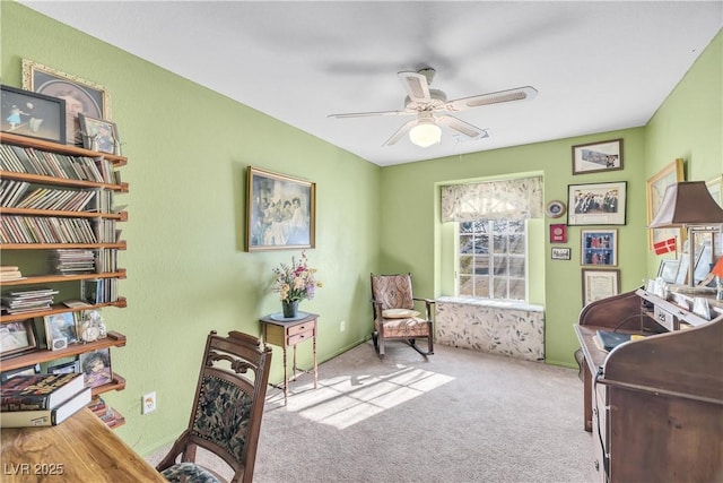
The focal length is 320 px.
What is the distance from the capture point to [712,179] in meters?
1.86

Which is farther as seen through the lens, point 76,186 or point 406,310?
point 406,310

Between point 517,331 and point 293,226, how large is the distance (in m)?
2.85

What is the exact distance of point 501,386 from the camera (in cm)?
305

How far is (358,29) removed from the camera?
5.72ft

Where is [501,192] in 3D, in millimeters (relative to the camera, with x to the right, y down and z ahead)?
(1773, -617, 4102)

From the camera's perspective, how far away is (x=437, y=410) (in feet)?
8.64

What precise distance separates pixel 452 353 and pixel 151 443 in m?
3.09

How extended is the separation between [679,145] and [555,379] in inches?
89.3

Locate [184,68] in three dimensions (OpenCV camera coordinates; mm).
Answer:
(-1182, -1156, 2158)

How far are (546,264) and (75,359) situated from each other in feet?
13.6

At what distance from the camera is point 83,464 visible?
2.98ft

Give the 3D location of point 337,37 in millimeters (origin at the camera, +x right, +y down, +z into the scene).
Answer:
(-136, -1139, 1809)

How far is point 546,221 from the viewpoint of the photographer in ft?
12.2

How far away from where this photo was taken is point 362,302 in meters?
4.37

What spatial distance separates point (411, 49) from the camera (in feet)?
6.25

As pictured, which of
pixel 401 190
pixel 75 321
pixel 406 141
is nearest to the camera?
pixel 75 321

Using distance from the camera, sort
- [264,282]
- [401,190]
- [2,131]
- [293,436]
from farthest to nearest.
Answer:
1. [401,190]
2. [264,282]
3. [293,436]
4. [2,131]

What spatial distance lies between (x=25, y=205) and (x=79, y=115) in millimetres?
552

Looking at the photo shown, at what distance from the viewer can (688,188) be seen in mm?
1528

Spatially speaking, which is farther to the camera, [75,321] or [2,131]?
[75,321]

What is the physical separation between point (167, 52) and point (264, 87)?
0.64 metres

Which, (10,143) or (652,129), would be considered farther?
(652,129)
